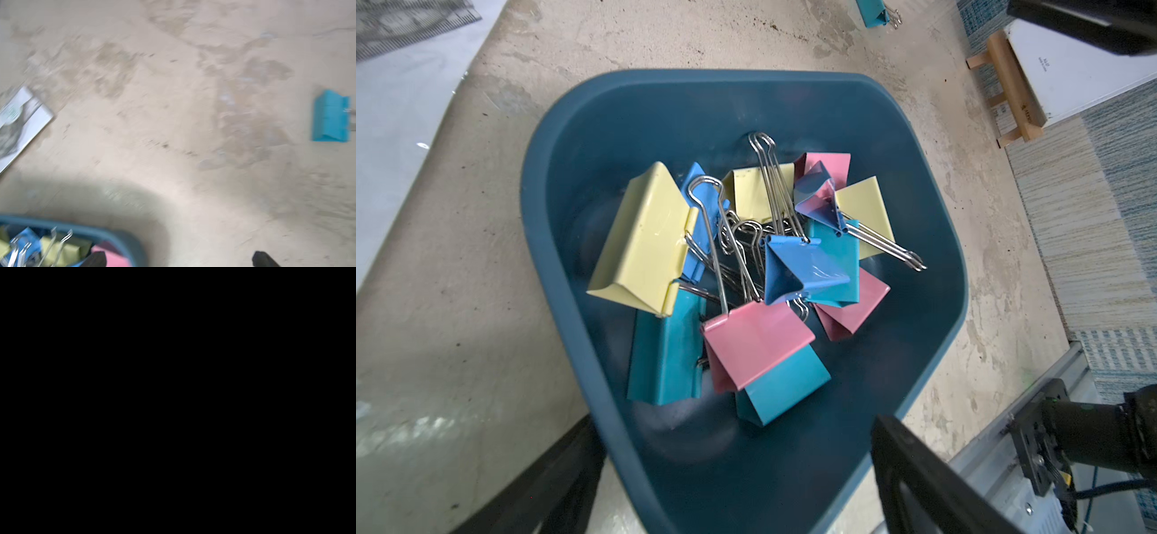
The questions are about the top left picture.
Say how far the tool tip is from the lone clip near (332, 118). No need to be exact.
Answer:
9 in
